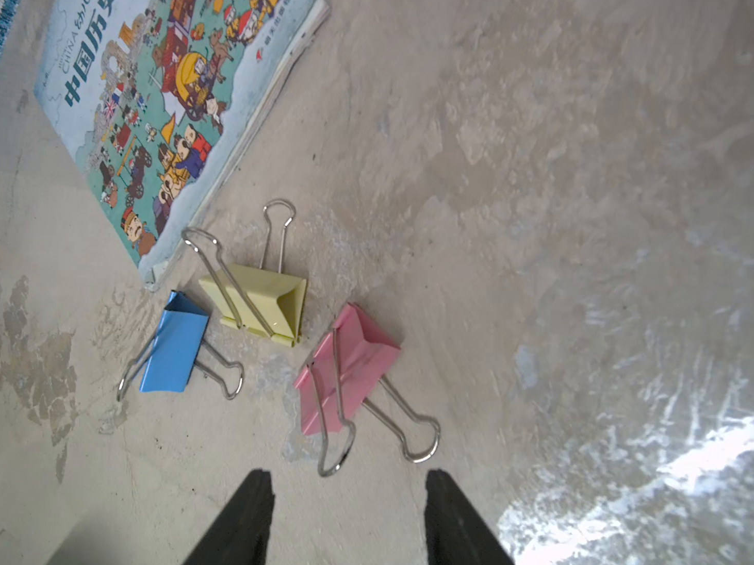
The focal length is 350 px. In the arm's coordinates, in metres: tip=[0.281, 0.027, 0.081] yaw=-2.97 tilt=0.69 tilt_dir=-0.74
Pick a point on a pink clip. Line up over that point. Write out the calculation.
Pink clip: at (349, 375)
Going straight down, the gripper lands at: (420, 426)
Error right in the image ≈ -0.029 m
Error up in the image ≈ 0.021 m
Image right, in the arm's axes = (cos(yaw), sin(yaw)) = (cos(-2.97), sin(-2.97)) = (-0.985, -0.171)
Image up, in the arm's axes = (-sin(yaw), cos(yaw)) = (0.171, -0.985)
Move = error right × image right + error up × image up = -0.029 × (-0.985, -0.171) + 0.021 × (0.171, -0.985) = (0.032, -0.016) m
Target = tip + move = (0.281, 0.027) + (0.032, -0.016) = (0.313, 0.011) m
Distance to move = √(0.032² + (-0.016)²) = 0.036 m
Lined up before moving (within 0.02 m)? 0.036 ≥ 0.02, so no
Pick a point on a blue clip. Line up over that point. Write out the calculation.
Blue clip: at (176, 342)
Going straight down, the gripper lands at: (420, 426)
Error right in the image ≈ -0.141 m
Error up in the image ≈ 0.031 m
Image right, in the arm's axes = (cos(yaw), sin(yaw)) = (cos(-2.97), sin(-2.97)) = (-0.985, -0.171)
Image up, in the arm's axes = (-sin(yaw), cos(yaw)) = (0.171, -0.985)
Move = error right × image right + error up × image up = -0.141 × (-0.985, -0.171) + 0.031 × (0.171, -0.985) = (0.144, -0.006) m
Target = tip + move = (0.281, 0.027) + (0.144, -0.006) = (0.425, 0.021) m
Distance to move = √(0.144² + (-0.006)²) = 0.144 m
Lined up before moving (within 0.02 m)? 0.144 ≥ 0.02, so no
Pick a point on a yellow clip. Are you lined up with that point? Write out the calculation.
Yellow clip: at (260, 303)
Going straight down, the gripper lands at: (420, 426)
Error right in the image ≈ -0.074 m
Error up in the image ≈ 0.052 m
Image right, in the arm's axes = (cos(yaw), sin(yaw)) = (cos(-2.97), sin(-2.97)) = (-0.985, -0.171)
Image up, in the arm's axes = (-sin(yaw), cos(yaw)) = (0.171, -0.985)
Move = error right × image right + error up × image up = -0.074 × (-0.985, -0.171) + 0.052 × (0.171, -0.985) = (0.082, -0.039) m
Target = tip + move = (0.281, 0.027) + (0.082, -0.039) = (0.363, -0.012) m
Distance to move = √(0.082² + (-0.039)²) = 0.091 m
Lined up (within 0.02 m)? 0.091 ≥ 0.02, so no
